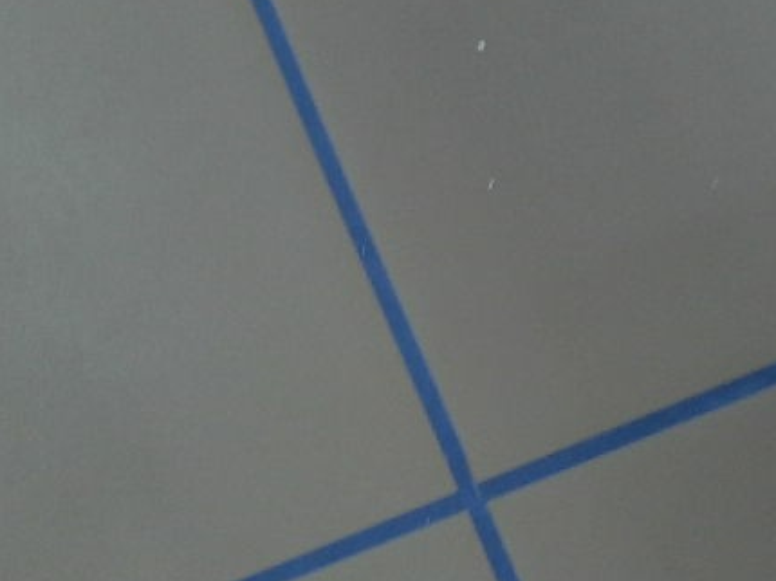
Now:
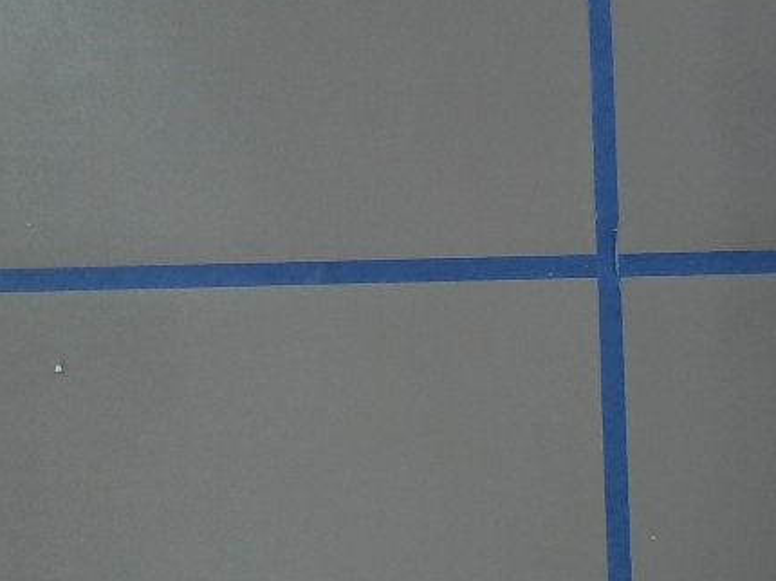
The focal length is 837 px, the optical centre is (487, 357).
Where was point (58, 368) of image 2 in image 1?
out of view
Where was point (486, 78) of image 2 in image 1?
[316, 376]
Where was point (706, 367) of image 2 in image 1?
[587, 553]
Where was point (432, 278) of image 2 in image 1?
[332, 561]
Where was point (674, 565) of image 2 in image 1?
out of view
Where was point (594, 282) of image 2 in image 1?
[466, 514]
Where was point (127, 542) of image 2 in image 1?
out of view
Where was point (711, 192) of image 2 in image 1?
[536, 400]
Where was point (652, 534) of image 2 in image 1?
out of view
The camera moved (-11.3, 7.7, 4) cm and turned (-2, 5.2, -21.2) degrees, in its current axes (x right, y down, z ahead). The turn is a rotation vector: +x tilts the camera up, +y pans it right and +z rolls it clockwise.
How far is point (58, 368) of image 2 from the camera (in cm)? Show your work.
In image 1: out of view, so can't triangulate
Depth ≈ 35.0 cm
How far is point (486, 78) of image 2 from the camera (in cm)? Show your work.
In image 1: (316, 376)
Lens distortion: small
With the camera's turn undone = (316, 376) rotated by (2, -5.2, 21.2) degrees = (247, 269)
Disparity in x = 247 - 486 = -239 px
Pixels from centre = 247 - 487 = -240 px
Depth = (focal length × move right - pixels from centre × move ahead) / disparity = (837 × (-11.3) - (-240) × 4) / (-239) = (-9458.1 - (-960)) / (-239) = -8498.1 / (-239) = 35.6 cm
